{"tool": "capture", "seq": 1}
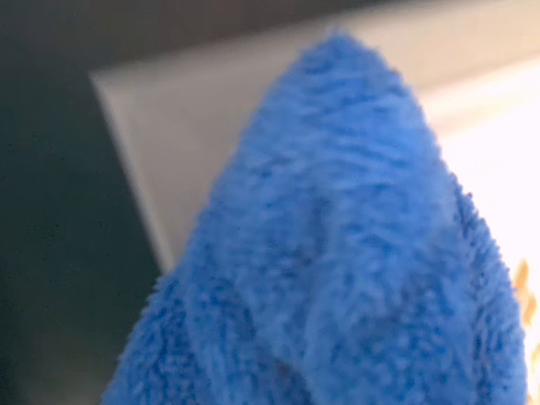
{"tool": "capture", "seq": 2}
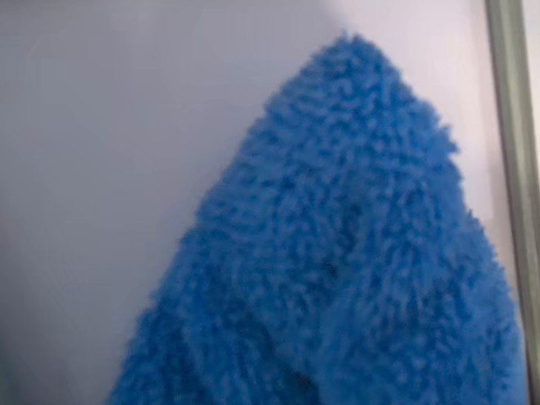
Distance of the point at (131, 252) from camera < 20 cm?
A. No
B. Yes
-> B.
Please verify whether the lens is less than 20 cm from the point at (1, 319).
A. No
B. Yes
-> B.
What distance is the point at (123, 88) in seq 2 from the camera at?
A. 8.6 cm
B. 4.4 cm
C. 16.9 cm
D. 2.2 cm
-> A.
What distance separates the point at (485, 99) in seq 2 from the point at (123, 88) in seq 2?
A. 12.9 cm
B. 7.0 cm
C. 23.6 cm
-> B.
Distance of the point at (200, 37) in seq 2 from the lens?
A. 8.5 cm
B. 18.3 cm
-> A.
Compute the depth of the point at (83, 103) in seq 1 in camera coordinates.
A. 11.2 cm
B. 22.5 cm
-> A.
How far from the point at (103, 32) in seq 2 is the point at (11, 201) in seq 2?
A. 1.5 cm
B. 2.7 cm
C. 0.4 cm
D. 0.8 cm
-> B.
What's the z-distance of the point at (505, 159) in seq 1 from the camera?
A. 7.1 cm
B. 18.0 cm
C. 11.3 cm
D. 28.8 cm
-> C.
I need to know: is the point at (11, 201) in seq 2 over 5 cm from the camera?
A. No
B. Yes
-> B.
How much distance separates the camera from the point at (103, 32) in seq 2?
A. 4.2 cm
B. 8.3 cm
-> B.
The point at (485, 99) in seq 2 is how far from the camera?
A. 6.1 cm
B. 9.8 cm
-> B.
